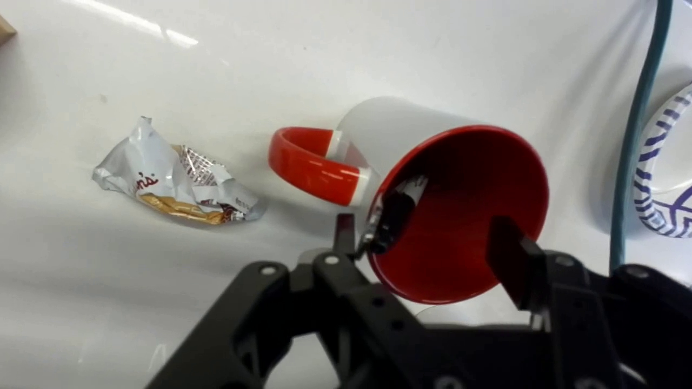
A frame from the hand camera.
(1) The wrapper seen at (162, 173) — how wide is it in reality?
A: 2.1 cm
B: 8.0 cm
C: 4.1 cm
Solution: C
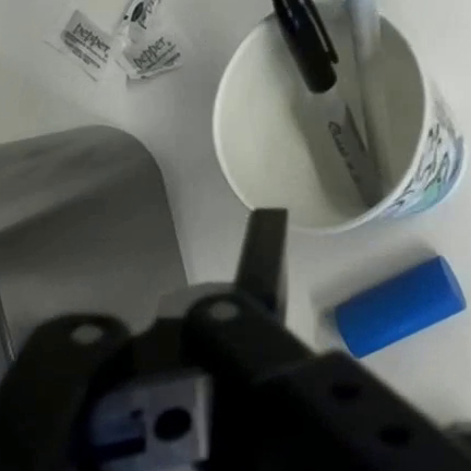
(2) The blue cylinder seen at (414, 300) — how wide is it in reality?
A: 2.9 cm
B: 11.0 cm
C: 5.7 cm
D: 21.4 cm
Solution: A
